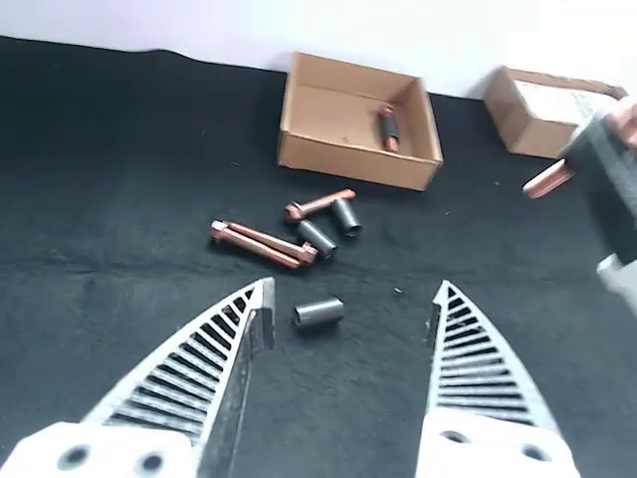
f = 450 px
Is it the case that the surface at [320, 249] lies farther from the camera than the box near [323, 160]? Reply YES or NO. NO
